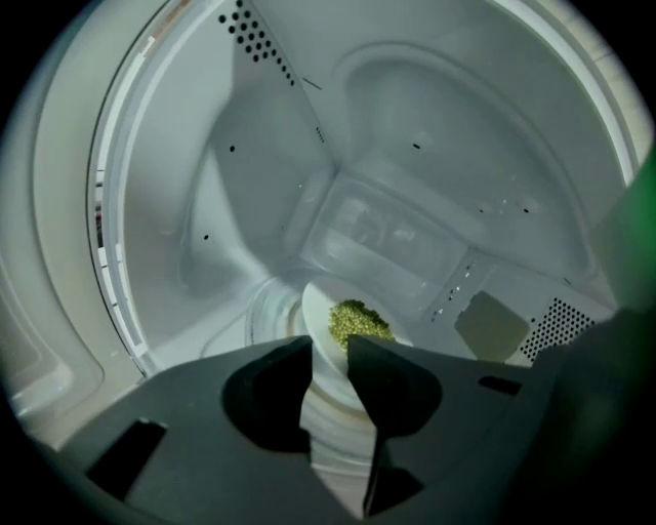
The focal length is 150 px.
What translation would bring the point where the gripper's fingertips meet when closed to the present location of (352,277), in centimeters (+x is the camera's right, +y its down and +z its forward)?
(3.1, -2.3, 15.5)

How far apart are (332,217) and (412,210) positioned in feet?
0.414

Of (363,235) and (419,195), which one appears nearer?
(419,195)

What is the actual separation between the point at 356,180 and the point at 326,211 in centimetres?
6.7

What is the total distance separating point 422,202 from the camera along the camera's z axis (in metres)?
0.186

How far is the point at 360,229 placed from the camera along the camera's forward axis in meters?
0.241

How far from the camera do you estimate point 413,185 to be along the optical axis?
16.0 centimetres

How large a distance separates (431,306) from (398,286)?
2.92 inches

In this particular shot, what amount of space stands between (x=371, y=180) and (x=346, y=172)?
3.8 cm

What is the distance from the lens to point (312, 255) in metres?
0.266

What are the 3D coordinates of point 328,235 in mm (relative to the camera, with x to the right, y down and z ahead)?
(-2, -41, 253)

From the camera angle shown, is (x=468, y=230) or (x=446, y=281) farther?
(x=446, y=281)

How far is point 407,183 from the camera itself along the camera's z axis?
16.4 cm

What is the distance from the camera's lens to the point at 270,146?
0.086m

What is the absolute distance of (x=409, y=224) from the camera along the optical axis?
22.4 cm

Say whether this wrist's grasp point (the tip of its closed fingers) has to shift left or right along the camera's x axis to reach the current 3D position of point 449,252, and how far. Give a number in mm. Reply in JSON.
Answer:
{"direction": "right", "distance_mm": 194}

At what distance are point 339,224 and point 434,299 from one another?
0.216 m

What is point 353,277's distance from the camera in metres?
0.265

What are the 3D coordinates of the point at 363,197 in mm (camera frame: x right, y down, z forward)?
(52, -97, 226)

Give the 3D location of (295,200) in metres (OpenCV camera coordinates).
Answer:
(-0.041, -0.072, 0.177)

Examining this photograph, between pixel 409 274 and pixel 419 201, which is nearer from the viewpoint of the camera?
pixel 419 201

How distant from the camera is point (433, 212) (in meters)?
0.193

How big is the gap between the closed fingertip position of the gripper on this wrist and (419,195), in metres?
0.186

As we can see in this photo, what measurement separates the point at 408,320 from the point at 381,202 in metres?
0.212
